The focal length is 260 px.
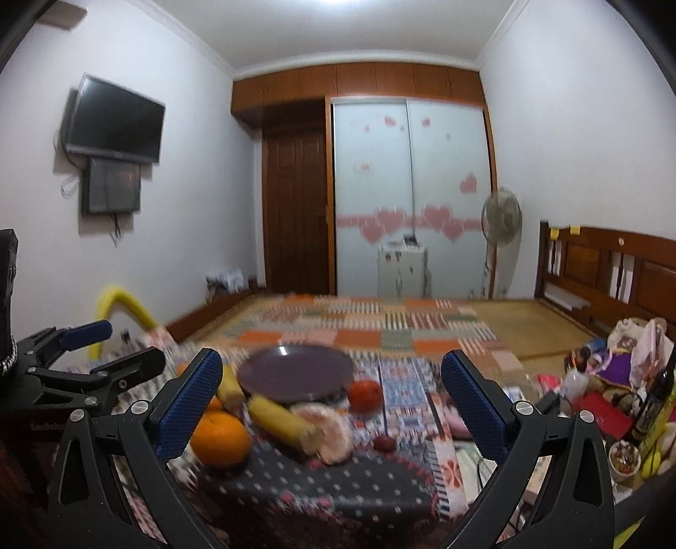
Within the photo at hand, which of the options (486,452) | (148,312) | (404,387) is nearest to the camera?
(486,452)

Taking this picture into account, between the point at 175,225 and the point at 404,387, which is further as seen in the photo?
the point at 175,225

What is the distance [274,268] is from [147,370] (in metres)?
3.020

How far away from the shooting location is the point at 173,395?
74 millimetres

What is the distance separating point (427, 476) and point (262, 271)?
10.101 feet

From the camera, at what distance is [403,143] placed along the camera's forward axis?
2.034 metres

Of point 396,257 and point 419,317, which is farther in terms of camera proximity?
point 396,257

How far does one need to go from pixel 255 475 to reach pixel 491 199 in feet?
6.408

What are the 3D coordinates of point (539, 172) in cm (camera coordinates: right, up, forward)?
(140.4, 73.0, 122.1)

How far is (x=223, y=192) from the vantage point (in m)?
2.256

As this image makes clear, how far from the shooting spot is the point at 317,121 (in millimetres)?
2602

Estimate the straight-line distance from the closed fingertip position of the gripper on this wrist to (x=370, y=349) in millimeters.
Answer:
808

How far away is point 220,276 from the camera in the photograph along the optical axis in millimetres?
2023

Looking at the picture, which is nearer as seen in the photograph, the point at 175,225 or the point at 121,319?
the point at 121,319

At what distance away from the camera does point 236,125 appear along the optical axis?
7.662 feet

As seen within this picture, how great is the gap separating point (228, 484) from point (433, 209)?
90.83 inches

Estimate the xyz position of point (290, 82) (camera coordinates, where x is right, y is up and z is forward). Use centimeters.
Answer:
(-38.6, 194.9, 200.5)

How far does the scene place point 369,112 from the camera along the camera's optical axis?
202.2 cm

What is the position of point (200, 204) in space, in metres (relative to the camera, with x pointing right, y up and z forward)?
(-1.076, 0.631, 1.919)

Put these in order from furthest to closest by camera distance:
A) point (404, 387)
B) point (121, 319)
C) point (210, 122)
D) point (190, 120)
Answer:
1. point (210, 122)
2. point (190, 120)
3. point (121, 319)
4. point (404, 387)

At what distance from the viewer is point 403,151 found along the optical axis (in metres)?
2.050

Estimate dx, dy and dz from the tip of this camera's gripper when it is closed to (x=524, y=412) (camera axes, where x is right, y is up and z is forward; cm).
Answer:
(6.3, -0.7, -6.9)

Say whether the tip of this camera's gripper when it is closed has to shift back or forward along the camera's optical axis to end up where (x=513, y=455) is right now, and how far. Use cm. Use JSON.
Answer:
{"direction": "back", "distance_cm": 8.5}

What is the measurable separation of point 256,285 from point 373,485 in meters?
1.524

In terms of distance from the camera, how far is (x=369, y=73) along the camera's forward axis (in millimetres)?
1879

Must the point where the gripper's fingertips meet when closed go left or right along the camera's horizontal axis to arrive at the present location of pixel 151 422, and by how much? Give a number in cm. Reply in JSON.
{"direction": "left", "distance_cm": 5.8}

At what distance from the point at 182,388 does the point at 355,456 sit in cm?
24.2
